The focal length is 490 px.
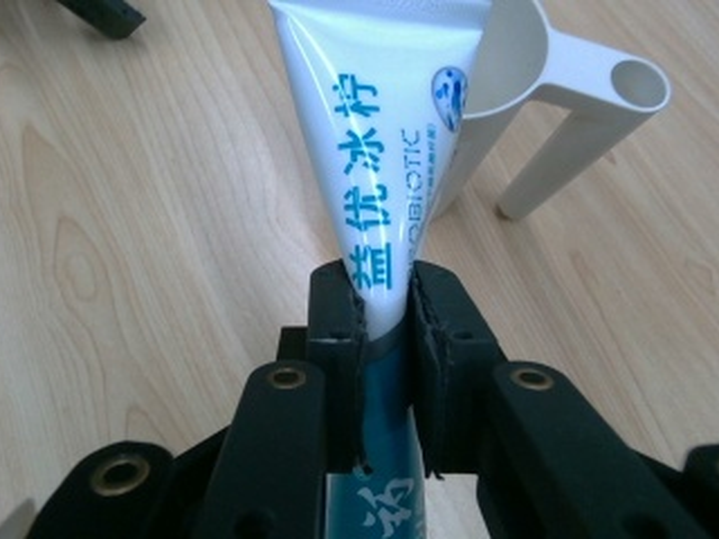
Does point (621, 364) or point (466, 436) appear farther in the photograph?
point (621, 364)

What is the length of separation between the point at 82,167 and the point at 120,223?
1.47 inches

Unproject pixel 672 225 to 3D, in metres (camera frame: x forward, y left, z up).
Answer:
(0.267, -0.166, 0.023)

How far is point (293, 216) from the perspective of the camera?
241 millimetres

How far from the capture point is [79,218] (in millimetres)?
227

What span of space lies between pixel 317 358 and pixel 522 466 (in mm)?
33

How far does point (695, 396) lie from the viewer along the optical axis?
237 millimetres

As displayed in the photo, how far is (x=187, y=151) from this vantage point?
24.5 cm

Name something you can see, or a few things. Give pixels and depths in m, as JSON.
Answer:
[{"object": "white-and-teal soft plastic toothpaste tube", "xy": [383, 169], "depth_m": 0.089}]

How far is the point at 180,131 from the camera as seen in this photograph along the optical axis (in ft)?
0.815

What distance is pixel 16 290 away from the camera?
212 millimetres

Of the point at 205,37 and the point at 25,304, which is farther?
the point at 205,37

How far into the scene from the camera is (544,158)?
0.687 feet

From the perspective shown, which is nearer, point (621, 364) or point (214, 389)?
point (214, 389)

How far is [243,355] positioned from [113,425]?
61 millimetres

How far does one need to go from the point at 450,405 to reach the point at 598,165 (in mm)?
242

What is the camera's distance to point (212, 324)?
0.219 m

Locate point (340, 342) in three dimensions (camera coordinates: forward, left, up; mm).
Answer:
(77, 3, -12)
